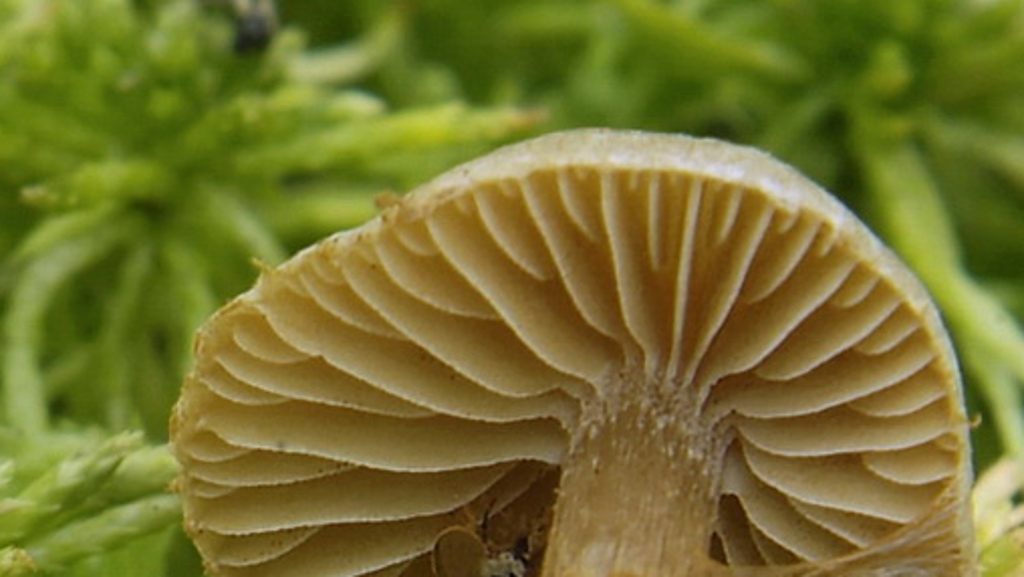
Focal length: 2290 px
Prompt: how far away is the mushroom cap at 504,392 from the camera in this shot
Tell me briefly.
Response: Maybe 61 mm.

